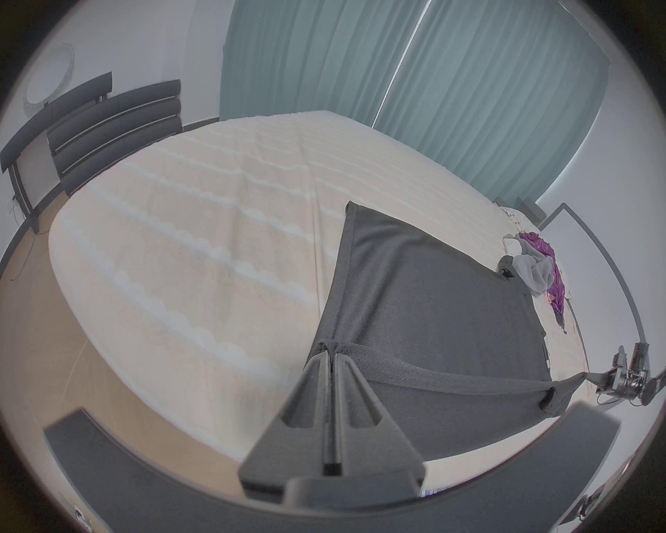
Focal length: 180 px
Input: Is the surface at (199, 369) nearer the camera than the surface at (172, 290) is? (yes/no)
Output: Yes
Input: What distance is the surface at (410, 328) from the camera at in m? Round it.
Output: 0.18m
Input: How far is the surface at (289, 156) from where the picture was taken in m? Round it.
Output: 0.34m
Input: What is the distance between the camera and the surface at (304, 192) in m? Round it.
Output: 0.27m
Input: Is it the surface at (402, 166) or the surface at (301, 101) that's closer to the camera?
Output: The surface at (402, 166)
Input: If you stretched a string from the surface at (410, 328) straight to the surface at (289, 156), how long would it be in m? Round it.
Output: 0.38m
